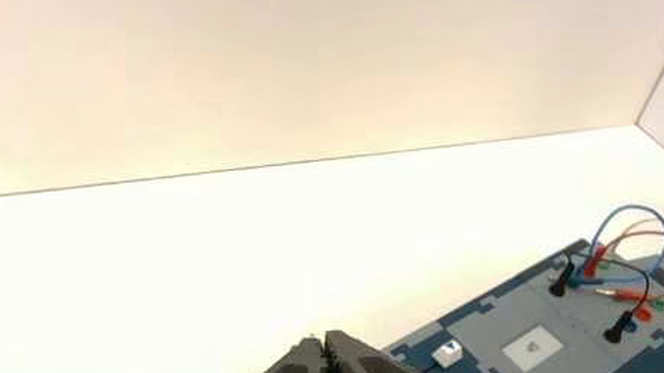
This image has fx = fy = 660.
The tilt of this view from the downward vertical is 53 deg.
